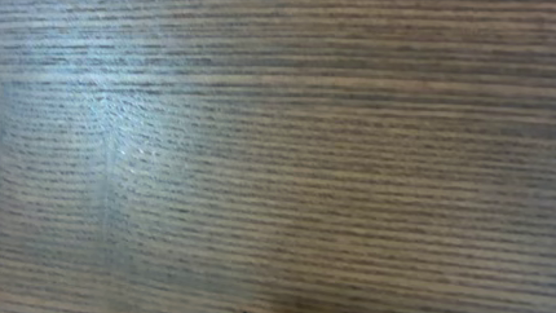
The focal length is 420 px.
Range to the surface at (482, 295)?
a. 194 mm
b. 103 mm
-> b.
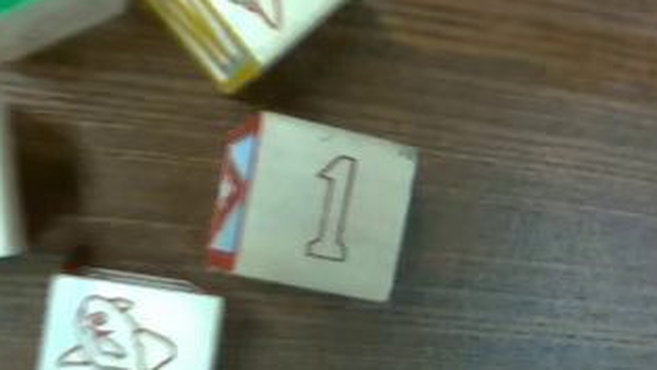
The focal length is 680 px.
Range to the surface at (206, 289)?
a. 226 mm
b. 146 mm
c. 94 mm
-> b.
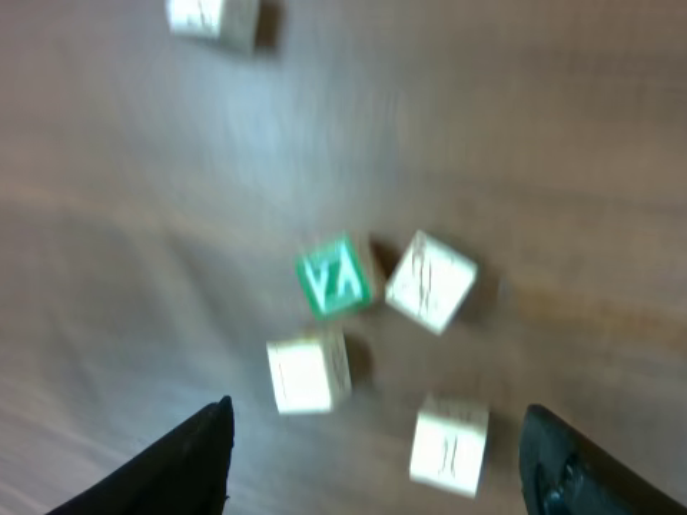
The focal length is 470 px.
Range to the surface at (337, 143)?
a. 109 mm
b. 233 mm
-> b.
